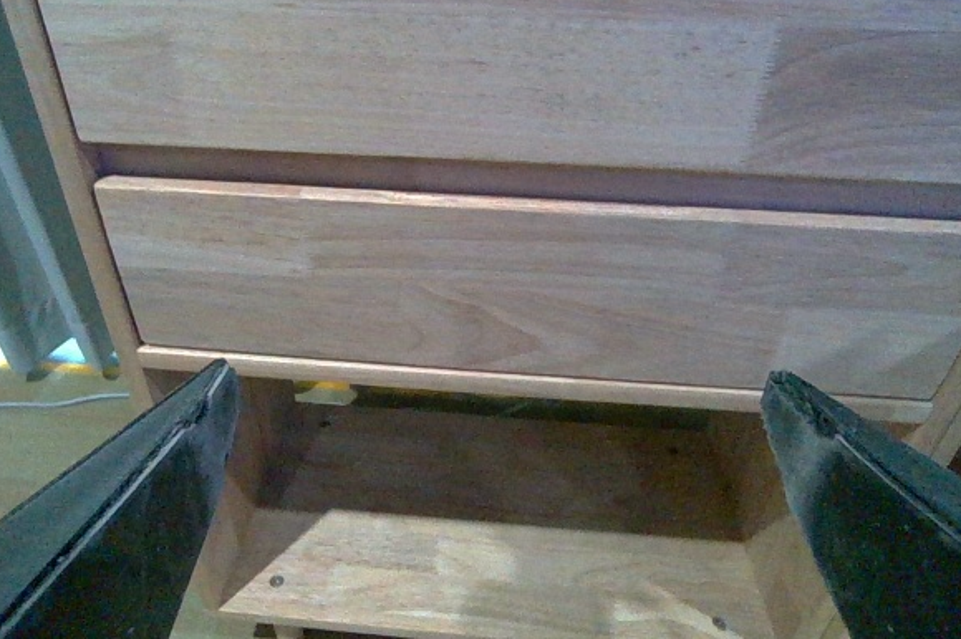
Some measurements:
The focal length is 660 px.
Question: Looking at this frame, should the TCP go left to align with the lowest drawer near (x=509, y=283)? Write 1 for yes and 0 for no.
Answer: 0

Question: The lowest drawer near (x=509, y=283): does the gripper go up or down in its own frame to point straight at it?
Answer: Down.

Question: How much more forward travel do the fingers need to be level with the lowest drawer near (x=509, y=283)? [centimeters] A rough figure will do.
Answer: 27 centimeters.

